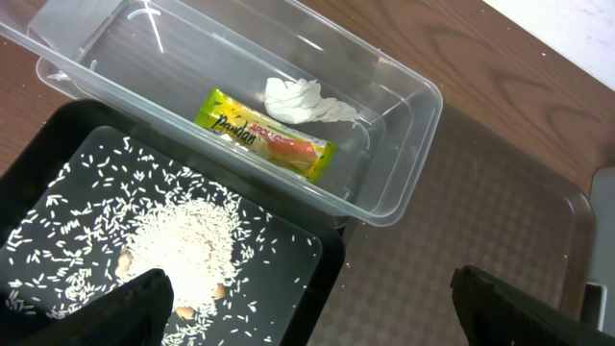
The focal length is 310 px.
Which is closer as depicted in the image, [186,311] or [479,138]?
[186,311]

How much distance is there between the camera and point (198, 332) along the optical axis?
27.5 cm

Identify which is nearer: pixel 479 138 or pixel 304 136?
pixel 304 136

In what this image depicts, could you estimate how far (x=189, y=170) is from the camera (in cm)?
29.9

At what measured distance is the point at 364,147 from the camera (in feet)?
1.121

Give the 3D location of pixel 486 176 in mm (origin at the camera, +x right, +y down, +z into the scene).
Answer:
(216, 4, 381)

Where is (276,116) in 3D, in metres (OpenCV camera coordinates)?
(-0.034, -0.056, 0.309)

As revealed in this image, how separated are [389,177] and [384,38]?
21.2cm

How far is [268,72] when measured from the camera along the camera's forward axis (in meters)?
0.338

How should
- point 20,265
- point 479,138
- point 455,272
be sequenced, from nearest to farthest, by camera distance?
point 20,265
point 455,272
point 479,138

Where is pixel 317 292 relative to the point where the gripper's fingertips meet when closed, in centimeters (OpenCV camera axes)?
(0.8, 8.1, 20.4)

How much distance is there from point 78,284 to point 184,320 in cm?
9.4

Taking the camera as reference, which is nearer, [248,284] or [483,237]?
[248,284]

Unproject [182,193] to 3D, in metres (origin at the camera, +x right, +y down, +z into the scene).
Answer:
(-0.121, 0.019, 0.293)

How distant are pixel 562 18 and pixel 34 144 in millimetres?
611

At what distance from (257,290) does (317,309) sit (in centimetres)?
5.9

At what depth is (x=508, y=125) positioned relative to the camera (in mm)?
407

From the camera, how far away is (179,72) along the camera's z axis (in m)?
0.316

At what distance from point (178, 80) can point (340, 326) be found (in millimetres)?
294

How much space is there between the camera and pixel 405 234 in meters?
0.341

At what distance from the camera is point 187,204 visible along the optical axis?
29.3 centimetres

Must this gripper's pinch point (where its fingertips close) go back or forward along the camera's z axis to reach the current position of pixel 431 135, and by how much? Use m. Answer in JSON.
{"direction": "forward", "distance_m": 0.157}

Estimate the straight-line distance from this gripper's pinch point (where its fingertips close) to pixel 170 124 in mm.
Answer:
164

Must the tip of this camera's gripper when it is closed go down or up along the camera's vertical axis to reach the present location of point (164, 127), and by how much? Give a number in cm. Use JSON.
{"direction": "up", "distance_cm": 7.1}

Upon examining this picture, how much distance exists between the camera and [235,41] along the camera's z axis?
33.4cm

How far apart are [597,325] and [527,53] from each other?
13.94 inches

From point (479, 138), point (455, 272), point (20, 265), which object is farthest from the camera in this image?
point (479, 138)
